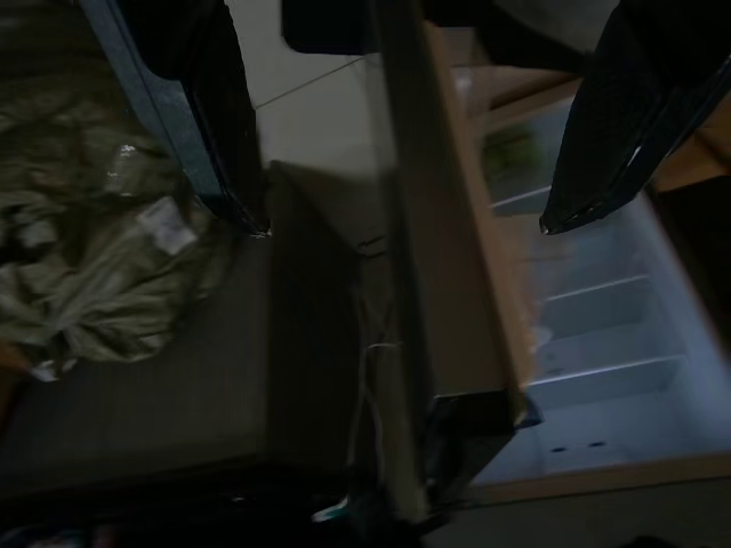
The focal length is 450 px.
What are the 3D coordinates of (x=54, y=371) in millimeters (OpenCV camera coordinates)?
(-776, 222, 1103)

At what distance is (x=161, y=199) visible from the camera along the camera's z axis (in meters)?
0.830

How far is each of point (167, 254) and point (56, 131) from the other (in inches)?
11.22

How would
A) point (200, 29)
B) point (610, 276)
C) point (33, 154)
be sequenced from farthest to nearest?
point (610, 276)
point (33, 154)
point (200, 29)

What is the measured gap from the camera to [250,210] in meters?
0.095

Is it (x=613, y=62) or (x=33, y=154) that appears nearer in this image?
(x=613, y=62)

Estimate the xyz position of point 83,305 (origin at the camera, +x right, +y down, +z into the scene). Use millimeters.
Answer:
(-549, 46, 863)

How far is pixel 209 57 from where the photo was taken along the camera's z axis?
0.227 feet

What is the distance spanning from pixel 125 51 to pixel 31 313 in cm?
95.0

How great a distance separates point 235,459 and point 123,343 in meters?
0.353

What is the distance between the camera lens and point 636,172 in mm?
83

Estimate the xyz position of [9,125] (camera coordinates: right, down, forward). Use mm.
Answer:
(-561, -244, 699)

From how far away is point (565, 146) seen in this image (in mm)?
94

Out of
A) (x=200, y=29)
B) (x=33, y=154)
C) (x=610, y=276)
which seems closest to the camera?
(x=200, y=29)

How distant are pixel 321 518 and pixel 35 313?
2.561 ft

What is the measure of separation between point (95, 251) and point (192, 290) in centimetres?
24.3

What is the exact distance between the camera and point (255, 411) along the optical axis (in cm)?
91.6

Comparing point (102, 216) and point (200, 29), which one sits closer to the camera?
point (200, 29)

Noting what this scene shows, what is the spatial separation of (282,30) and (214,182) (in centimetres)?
100.6

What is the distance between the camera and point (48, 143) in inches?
27.87

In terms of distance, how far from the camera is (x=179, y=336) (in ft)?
3.559

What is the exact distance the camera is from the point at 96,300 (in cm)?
87.0
